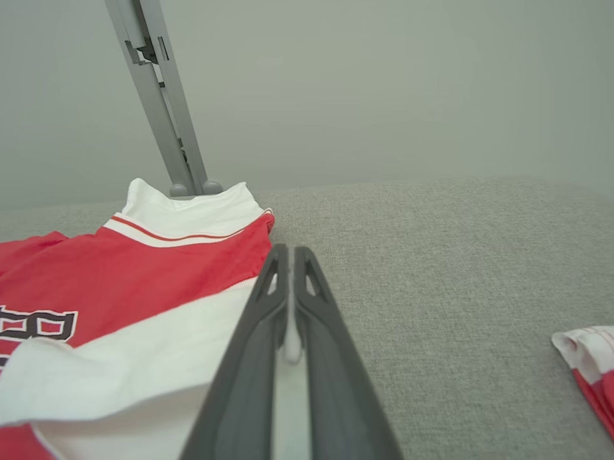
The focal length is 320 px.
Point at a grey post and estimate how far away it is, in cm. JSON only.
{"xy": [158, 96], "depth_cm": 55.6}
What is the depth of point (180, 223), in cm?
29.2
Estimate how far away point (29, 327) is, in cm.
20.0
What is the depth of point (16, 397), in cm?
11.3
